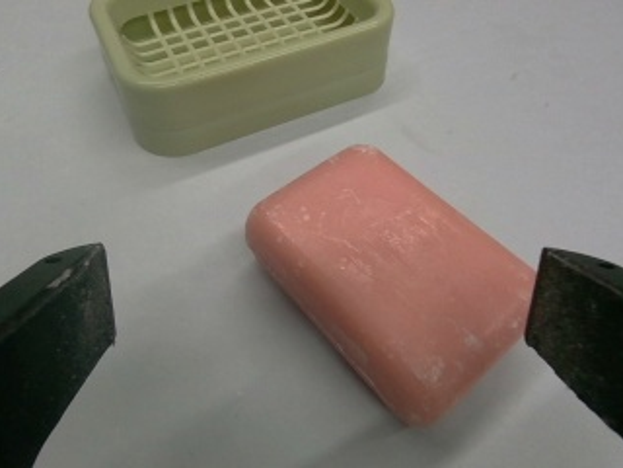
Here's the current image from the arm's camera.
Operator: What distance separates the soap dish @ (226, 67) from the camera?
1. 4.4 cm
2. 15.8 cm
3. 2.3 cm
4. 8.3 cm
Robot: 2
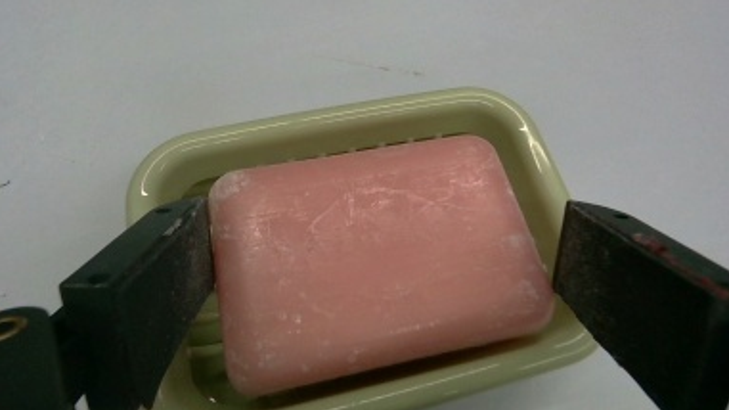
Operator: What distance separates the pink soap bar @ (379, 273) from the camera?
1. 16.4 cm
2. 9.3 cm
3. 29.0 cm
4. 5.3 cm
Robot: 2
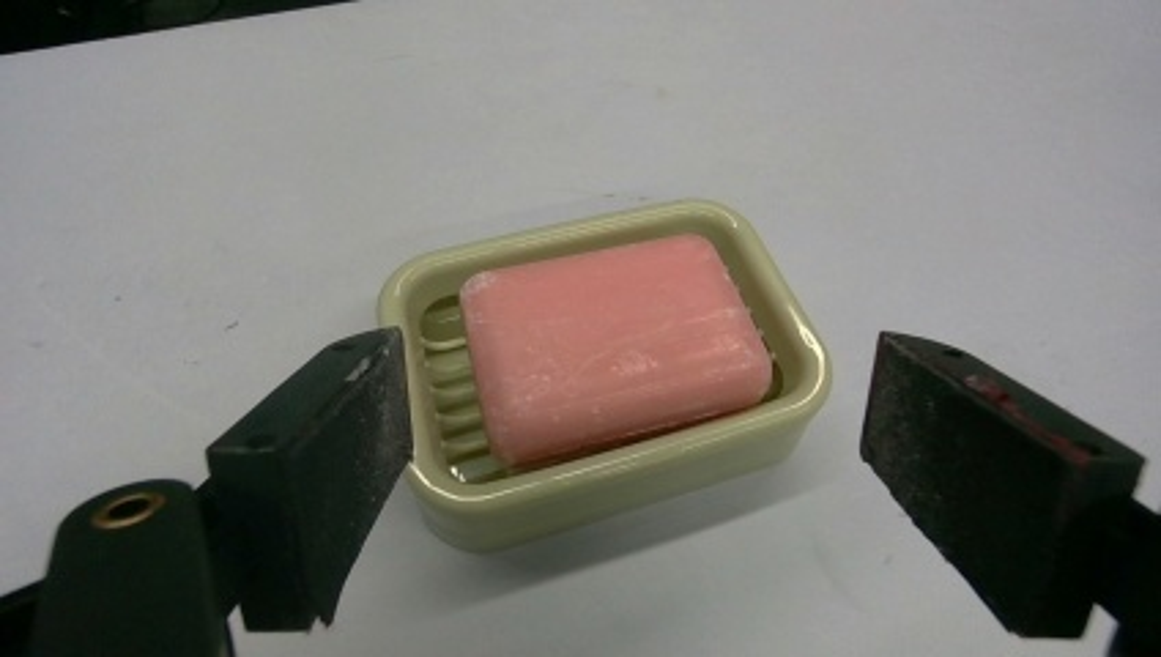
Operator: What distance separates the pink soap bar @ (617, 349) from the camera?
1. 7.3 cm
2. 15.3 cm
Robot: 2
